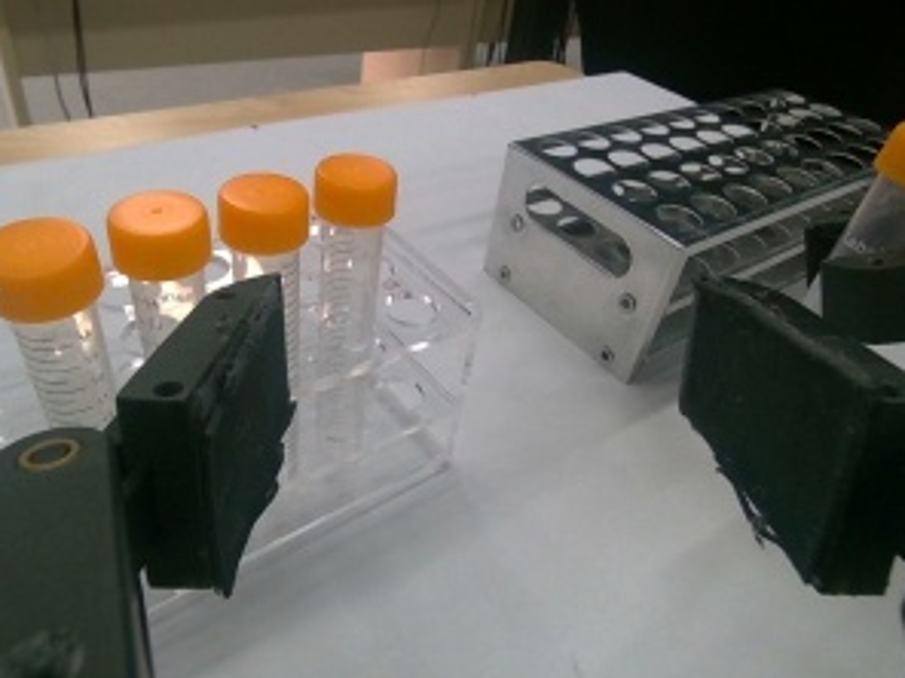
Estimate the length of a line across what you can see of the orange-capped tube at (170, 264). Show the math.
Physical size ~ 1.7 cm
Opposite edges: (129, 278), (210, 251)
Size in the image = sqrt((210 - 129)**2 + (278 - 251)**2) = 85 px
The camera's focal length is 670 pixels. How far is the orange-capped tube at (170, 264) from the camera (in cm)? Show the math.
Distance from the camera = focal length * physical size / size in the image = 670 * 1.7 / 85 = 13.4 cm
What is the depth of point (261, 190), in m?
0.152
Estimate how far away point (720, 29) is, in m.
1.212
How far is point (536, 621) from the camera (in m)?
0.205
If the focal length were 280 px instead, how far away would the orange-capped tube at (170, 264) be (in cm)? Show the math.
Distance from the camera = focal length * physical size / size in the image = 280 * 1.7 / 85 = 5.6 cm
